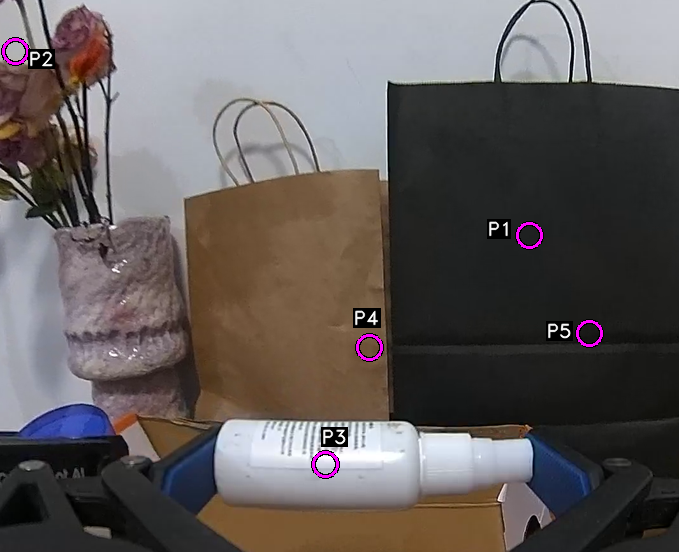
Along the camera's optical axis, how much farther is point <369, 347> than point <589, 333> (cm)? 8.2 cm.
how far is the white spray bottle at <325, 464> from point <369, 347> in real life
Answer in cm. 27.8 cm.
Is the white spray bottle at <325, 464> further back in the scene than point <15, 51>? No.
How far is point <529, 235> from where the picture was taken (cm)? 31.9 cm.
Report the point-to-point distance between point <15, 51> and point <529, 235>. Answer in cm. 76.5 cm.
